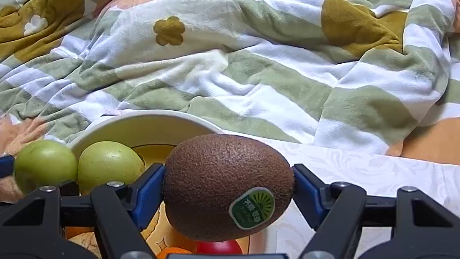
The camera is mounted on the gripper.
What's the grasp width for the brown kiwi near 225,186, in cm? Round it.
The width of the brown kiwi near 225,186 is 5 centimeters.

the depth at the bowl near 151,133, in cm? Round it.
Seen from the camera, the bowl near 151,133 lies at a depth of 25 centimeters.

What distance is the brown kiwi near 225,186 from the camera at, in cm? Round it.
The brown kiwi near 225,186 lies at roughly 11 centimeters from the camera.

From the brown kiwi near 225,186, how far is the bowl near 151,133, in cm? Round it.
Taking depth into account, the brown kiwi near 225,186 and the bowl near 151,133 are 15 centimeters apart.

